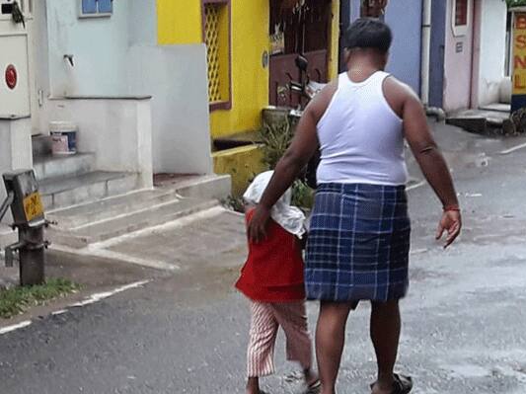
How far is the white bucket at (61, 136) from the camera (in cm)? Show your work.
Edges: (63, 120), (63, 155)
Actual size ~ 31.9 cm
Apparent size = 155 - 120 = 35 px
Focal length ~ 1220 px
Depth = focal length * actual size / apparent size = 1220 * 31.9 / 35 = 1111.9 cm
